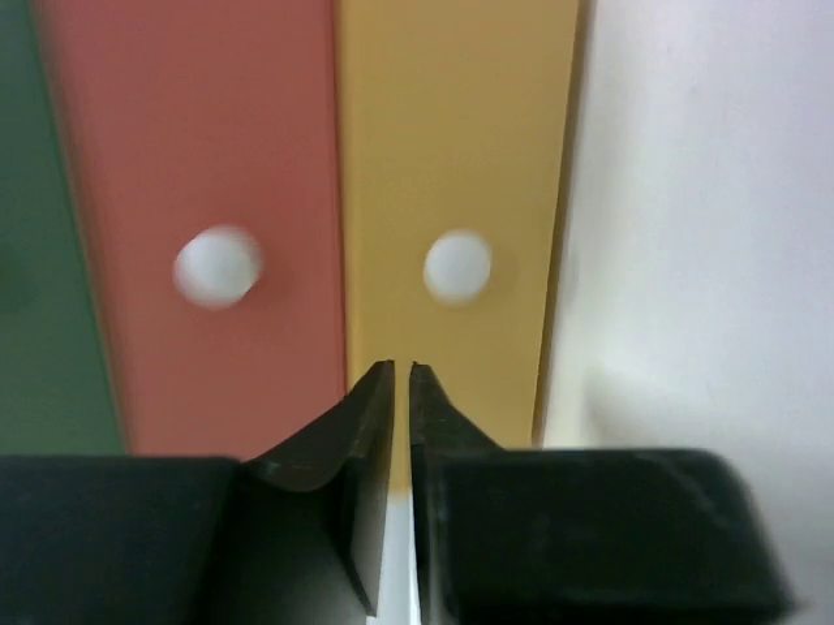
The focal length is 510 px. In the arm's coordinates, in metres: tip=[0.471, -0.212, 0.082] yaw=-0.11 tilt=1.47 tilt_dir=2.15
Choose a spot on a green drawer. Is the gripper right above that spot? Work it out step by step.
Green drawer: pixel (56, 400)
Where the gripper would land: (600, 370)
Offset right in the image: about -0.021 m
Offset up in the image: about -0.007 m
Image right, in the arm's axes = (cos(yaw), sin(yaw)) = (cos(-0.11), sin(-0.11)) = (0.994, -0.110)
Image up, in the arm's axes = (-sin(yaw), cos(yaw)) = (0.110, 0.994)
Move = offset right * image right + offset up * image up = -0.021 * (0.994, -0.110) + (-0.007) * (0.110, 0.994) = (-0.022, -0.005) m
Goal = tip + move = (0.471, -0.212) + (-0.022, -0.005) = (0.449, -0.217) m
Distance to move = sqrt((-0.022)^2 + (-0.005)^2) = 0.023 m
Lined up (within 0.02 m)? 0.023 >= 0.02, so no
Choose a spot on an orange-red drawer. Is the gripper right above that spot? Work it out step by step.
Orange-red drawer: pixel (198, 107)
Where the gripper would land: (600, 370)
Offset right in the image: about 0.007 m (measured parallel to the ground, though from here the point appears left of the landing spot)
Offset up in the image: about 0.073 m
Image right, in the arm's axes = (cos(yaw), sin(yaw)) = (cos(-0.11), sin(-0.11)) = (0.994, -0.110)
Image up, in the arm's axes = (-sin(yaw), cos(yaw)) = (0.110, 0.994)
Move = offset right * image right + offset up * image up = 0.007 * (0.994, -0.110) + 0.073 * (0.110, 0.994) = (0.015, 0.072) m
Goal = tip + move = (0.471, -0.212) + (0.015, 0.072) = (0.486, -0.140) m
Distance to move = sqrt(0.015^2 + 0.072^2) = 0.074 m
Lined up (within 0.02 m)? 0.074 >= 0.02, so no
